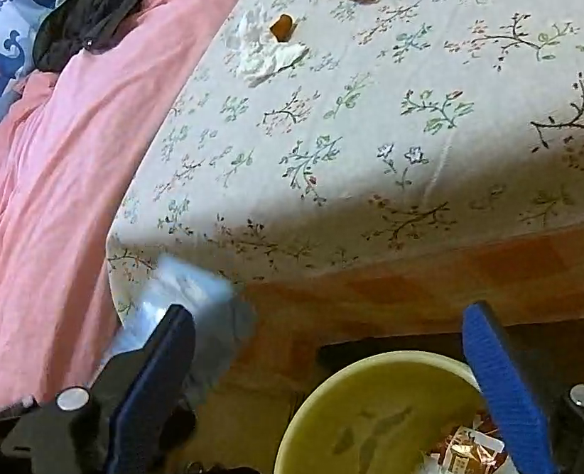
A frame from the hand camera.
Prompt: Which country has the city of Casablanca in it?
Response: Morocco

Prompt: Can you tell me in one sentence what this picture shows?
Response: A gripper holds a blurry pale blue item near a surface covered in white floral cloth, with pink fabric to the left and a yellowish round container below.

Prompt: Which one is farther, camera-wise: the spot at <381, 270> or the pink quilt at <58, 164>?
Response: The pink quilt at <58, 164> sits farther back.

Prompt: Determine the distance from the spot at <229, 10> to the spot at <295, 239>.
Response: That's roughly 48.9 cm.

Prompt: Which would the camera see as farther away: the spot at <160, 96> or the floral tablecloth at <470, 77>?
Response: The more distant is the spot at <160, 96>.

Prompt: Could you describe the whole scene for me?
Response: A white cloth printed with small leafy sprigs and flowers covers a raised surface, with a crumpled white scrap and a small brown item on top. Pink fabric hangs along the left side, with something black and some blue patterned material in the upper corner. Below the cloth's edge is a yellowish round container with some shiny wrapper-like items inside, and the dark fingers of a gripper frame the view, with a blurry pale blue object by the left one.

